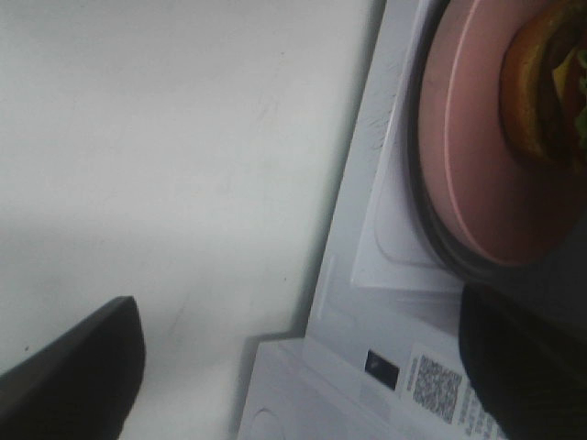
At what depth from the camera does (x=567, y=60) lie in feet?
0.80

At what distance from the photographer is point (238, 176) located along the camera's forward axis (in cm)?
26.3

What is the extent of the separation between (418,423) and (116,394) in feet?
0.40

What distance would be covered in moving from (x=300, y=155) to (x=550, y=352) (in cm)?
20.7

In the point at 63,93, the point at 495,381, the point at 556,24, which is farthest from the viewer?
the point at 556,24

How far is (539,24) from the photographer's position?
9.97 inches

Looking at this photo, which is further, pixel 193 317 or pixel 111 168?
pixel 193 317

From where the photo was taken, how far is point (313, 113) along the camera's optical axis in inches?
11.14

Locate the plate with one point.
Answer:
(469,164)

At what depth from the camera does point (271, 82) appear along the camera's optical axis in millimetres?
264

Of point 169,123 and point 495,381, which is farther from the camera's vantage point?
point 169,123

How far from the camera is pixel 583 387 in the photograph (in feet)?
0.26

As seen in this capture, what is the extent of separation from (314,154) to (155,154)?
10.1cm

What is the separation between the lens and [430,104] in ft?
0.79

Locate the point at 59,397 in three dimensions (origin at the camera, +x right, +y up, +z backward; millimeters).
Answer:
(-42, -35, -84)

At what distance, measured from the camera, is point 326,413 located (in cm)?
21.5

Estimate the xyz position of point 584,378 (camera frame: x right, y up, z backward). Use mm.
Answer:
(52, -31, -83)

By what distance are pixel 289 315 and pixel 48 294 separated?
0.484ft

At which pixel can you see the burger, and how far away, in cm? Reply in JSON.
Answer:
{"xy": [550, 82], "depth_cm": 25.0}
